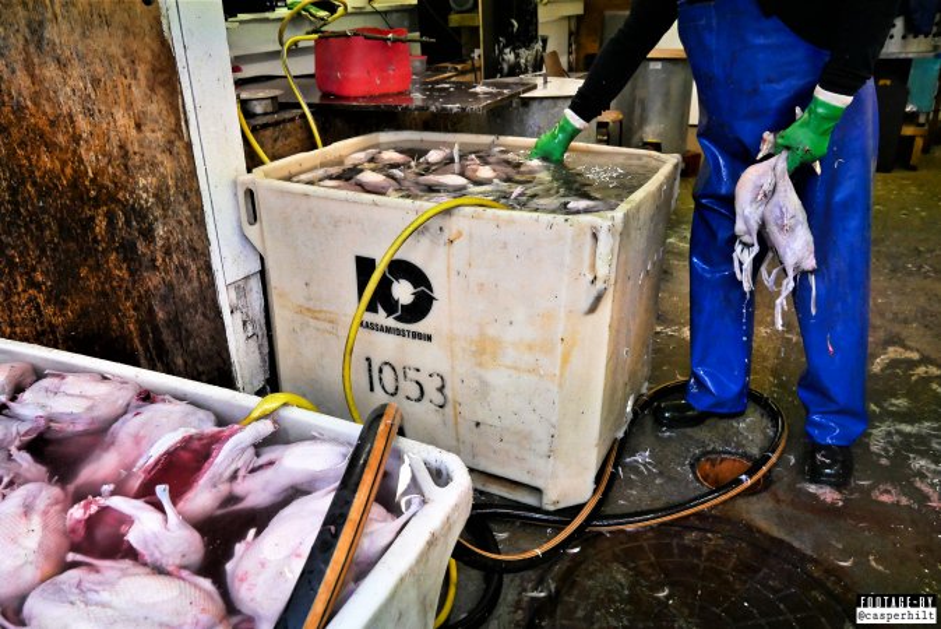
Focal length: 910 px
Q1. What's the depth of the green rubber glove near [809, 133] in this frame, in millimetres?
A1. 2372

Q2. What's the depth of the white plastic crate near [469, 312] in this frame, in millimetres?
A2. 2442

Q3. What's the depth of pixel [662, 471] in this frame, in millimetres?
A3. 2807

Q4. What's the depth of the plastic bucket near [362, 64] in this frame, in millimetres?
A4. 3165

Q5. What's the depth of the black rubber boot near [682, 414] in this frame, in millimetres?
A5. 3036

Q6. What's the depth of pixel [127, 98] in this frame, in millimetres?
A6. 2364

